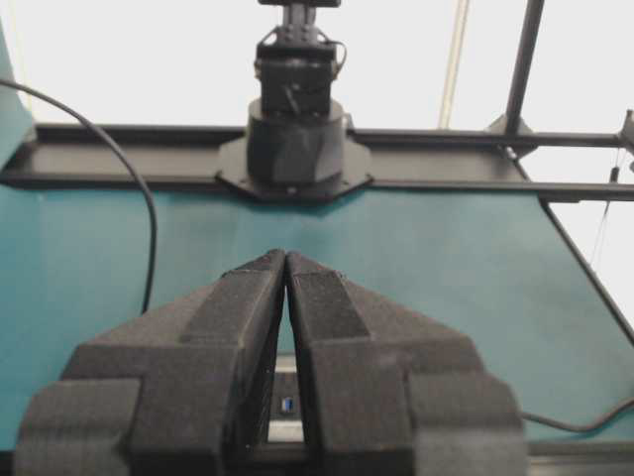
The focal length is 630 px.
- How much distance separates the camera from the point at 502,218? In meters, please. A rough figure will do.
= 0.75
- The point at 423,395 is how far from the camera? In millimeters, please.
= 60
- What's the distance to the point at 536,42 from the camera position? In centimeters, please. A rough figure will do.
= 92
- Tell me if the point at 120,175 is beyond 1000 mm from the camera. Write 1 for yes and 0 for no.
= 0
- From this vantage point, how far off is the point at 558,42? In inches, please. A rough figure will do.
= 42
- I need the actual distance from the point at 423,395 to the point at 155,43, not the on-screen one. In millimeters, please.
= 1164
